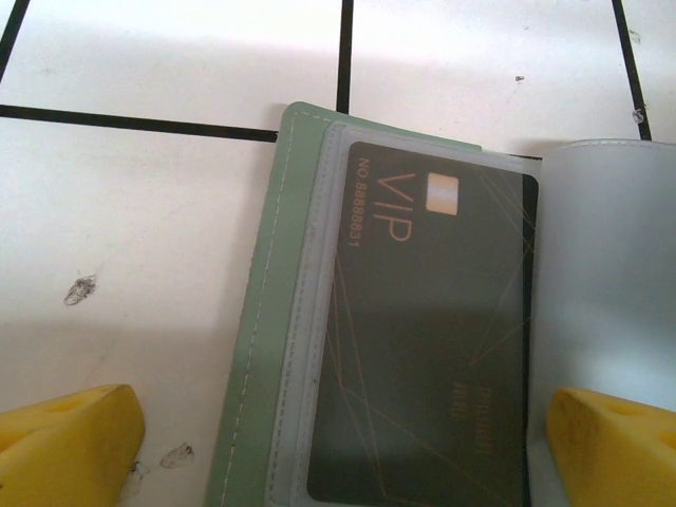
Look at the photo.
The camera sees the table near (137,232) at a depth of 11 cm.
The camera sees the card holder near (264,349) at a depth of 10 cm.
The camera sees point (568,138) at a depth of 13 cm.
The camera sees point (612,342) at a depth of 10 cm.
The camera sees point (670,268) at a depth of 10 cm.
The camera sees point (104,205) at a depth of 11 cm.
